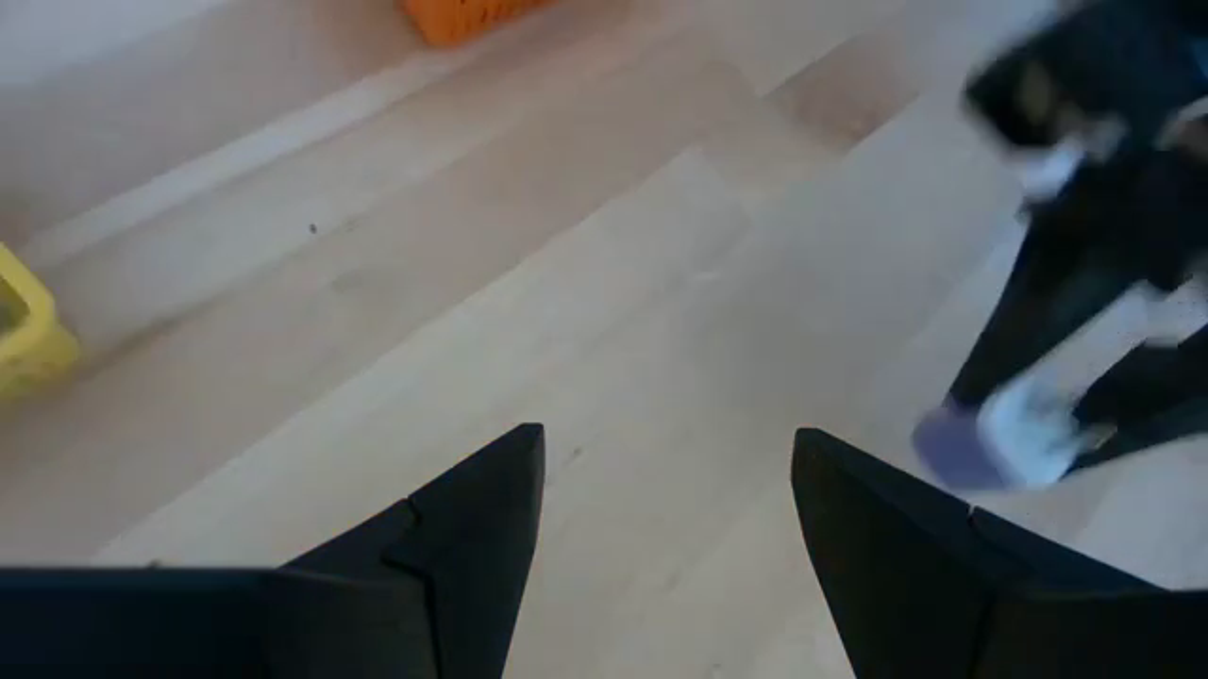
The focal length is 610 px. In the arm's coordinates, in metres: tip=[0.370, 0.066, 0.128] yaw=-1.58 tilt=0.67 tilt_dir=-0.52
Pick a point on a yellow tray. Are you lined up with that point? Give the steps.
Yellow tray: pixel (40, 347)
Spot straight below the gripper: (511, 470)
Gap right in the image ~ -0.134 m
Gap up in the image ~ 0.030 m
Image right, in the arm's axes = (cos(yaw), sin(yaw)) = (cos(-1.58), sin(-1.58)) = (-0.009, -1.000)
Image up, in the arm's axes = (-sin(yaw), cos(yaw)) = (1.000, -0.009)
Move = gap right * image right + gap up * image up = -0.134 * (-0.009, -1.000) + 0.030 * (1.000, -0.009) = (0.031, 0.134) m
Target = tip + move = (0.370, 0.066) + (0.031, 0.134) = (0.401, 0.200) m
Distance to move = sqrt(0.031**2 + 0.134**2) = 0.138 m
Lined up (within 0.02 m)? 0.138 >= 0.02, so no
